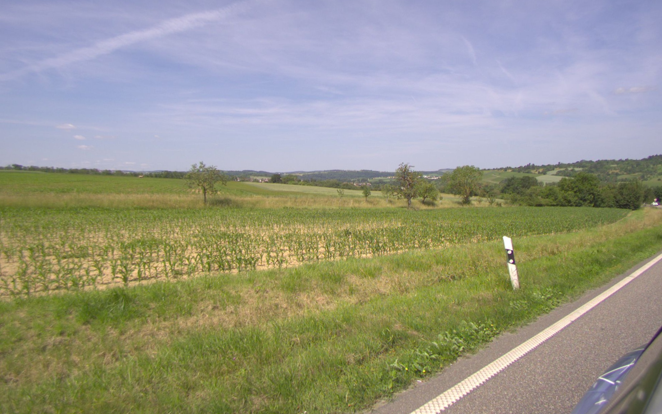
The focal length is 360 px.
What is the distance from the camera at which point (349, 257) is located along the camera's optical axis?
32.6 feet

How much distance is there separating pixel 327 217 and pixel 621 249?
16802 mm

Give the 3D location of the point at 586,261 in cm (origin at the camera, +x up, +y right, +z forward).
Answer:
(-116, 572, 815)

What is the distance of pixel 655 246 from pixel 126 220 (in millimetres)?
23045

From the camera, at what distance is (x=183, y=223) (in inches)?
749

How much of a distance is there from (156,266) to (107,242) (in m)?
4.03

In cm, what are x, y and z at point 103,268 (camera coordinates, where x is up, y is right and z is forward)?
(-142, -552, 856)

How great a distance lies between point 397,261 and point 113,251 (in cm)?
758

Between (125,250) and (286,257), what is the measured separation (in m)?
5.41

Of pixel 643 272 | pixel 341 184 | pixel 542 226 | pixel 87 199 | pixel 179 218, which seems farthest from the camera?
pixel 341 184

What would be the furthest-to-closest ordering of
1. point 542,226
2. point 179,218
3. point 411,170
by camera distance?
point 411,170
point 542,226
point 179,218

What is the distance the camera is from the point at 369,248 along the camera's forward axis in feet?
41.8

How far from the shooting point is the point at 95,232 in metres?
14.0

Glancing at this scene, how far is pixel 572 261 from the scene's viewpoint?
8974 mm

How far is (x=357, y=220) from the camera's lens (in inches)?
981

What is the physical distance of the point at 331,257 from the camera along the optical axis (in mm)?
10525

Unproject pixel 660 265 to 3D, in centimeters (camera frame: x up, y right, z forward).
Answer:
(-136, 804, 894)

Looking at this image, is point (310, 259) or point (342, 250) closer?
point (310, 259)

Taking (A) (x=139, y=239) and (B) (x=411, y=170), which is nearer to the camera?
(A) (x=139, y=239)

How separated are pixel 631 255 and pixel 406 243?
263 inches

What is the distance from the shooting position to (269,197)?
4698 centimetres

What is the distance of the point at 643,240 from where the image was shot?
13.1 meters

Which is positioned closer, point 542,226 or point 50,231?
point 50,231
